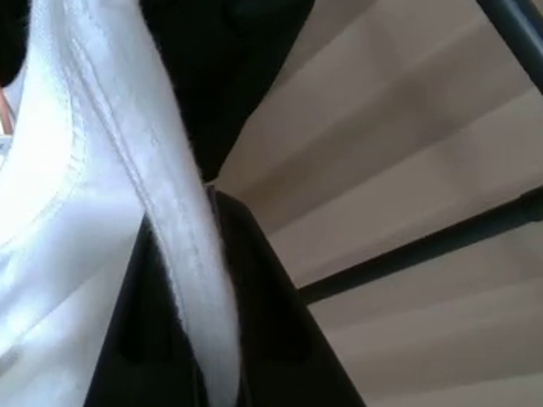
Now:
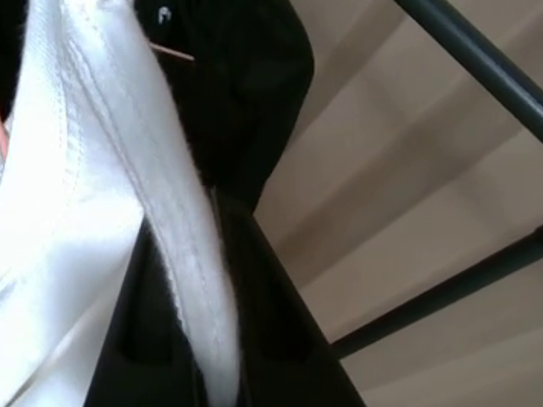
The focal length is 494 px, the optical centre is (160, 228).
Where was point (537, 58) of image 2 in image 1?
out of view
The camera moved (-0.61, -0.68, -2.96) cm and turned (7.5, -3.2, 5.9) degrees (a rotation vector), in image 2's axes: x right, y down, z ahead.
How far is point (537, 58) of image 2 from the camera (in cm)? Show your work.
Same point in image 1: out of view, so can't triangulate
Depth by eye ~ 56.0 cm
